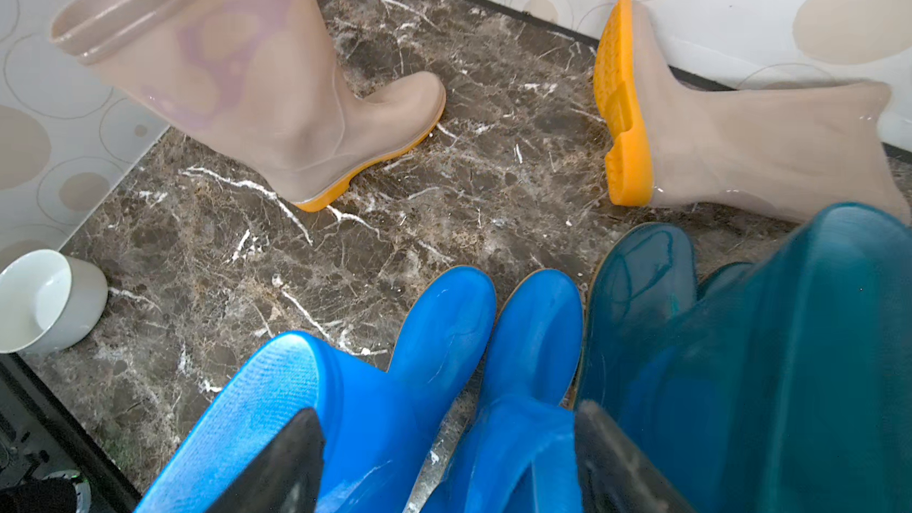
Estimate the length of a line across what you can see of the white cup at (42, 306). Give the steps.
True span ~ 11.1 cm
Edges: (42, 249), (42, 352)
Apparent span = 352 - 249 = 103 px
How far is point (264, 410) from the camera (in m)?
0.131
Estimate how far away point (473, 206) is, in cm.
44.5
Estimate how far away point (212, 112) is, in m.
0.296
